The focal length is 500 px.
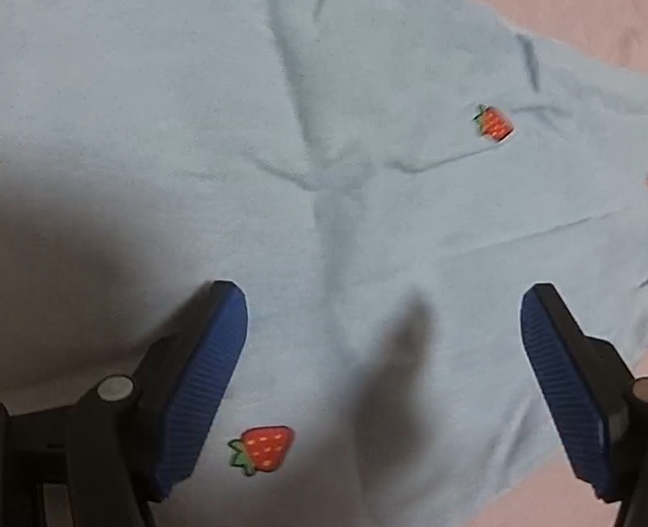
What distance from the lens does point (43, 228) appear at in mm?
98

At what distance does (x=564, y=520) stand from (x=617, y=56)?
11.74 inches

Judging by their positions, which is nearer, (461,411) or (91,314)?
(91,314)

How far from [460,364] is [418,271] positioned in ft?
0.110

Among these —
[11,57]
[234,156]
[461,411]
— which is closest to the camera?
[11,57]

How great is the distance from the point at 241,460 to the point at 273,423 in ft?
0.041

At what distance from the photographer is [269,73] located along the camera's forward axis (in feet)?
0.438

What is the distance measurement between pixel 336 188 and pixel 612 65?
239 mm

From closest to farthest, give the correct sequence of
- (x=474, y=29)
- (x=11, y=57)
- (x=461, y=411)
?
1. (x=11, y=57)
2. (x=461, y=411)
3. (x=474, y=29)

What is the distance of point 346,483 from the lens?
12.4 cm

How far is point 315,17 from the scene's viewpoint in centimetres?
14.4

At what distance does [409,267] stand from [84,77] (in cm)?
10.6

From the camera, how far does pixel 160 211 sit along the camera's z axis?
11.5 cm

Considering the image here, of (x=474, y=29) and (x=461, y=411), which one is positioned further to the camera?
(x=474, y=29)

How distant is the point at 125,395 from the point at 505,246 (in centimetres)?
14.1

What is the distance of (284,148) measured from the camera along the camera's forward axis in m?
0.136

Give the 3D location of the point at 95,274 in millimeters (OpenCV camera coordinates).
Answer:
(-51, 4, 104)

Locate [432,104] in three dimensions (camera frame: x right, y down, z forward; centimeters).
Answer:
(3.8, -5.6, 16.7)

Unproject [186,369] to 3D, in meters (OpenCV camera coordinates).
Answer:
(-0.025, 0.020, 0.088)

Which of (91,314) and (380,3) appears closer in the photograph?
(91,314)

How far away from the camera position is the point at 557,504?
16.3cm

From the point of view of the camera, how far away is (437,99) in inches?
6.66

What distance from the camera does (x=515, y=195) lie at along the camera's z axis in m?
0.183
